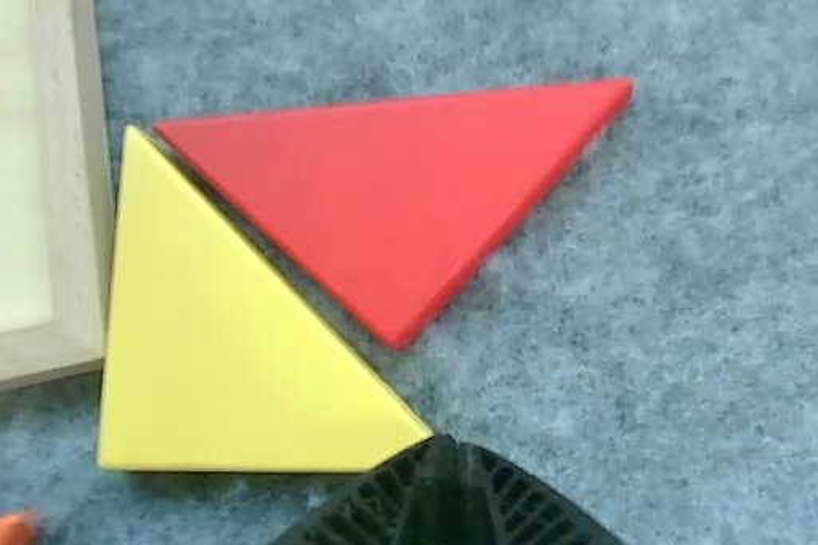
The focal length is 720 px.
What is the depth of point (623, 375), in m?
0.14
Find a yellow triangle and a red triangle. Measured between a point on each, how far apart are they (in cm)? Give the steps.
Yellow triangle: pixel (226, 377), depth ~ 13.3 cm
Red triangle: pixel (387, 196), depth ~ 13.8 cm
Offset across the image ~ 4.5 cm
Depth offset = 13.8 - 13.3 = 0.5 cm
Straight-line distance = sqrt(offset across the image**2 + depth offset**2) = sqrt(4.5**2 + 0.5**2) = 4.5 cm
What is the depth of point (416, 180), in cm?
13.8
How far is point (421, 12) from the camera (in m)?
0.15
